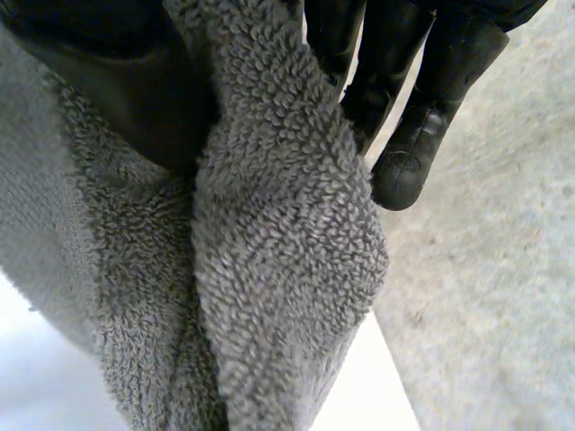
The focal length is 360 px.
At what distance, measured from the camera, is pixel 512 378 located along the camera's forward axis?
1.697ft

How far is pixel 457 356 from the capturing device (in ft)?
1.84

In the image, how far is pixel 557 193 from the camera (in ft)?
1.67

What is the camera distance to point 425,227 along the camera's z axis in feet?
2.01

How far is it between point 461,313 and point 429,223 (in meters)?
0.15

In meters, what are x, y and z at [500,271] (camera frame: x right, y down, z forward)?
(0.333, 0.091, 0.540)

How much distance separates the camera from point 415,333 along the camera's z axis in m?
0.60

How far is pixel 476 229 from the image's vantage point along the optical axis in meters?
0.57

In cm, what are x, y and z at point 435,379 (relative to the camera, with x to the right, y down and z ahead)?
(24.8, 27.5, 57.7)

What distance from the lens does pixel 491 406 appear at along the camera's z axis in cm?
52.8

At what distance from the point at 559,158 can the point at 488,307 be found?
0.24 meters

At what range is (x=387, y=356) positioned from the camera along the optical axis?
2.014ft

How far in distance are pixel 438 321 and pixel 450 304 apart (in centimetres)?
3.5

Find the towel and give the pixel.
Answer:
[270,260]

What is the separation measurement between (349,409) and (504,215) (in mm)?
371
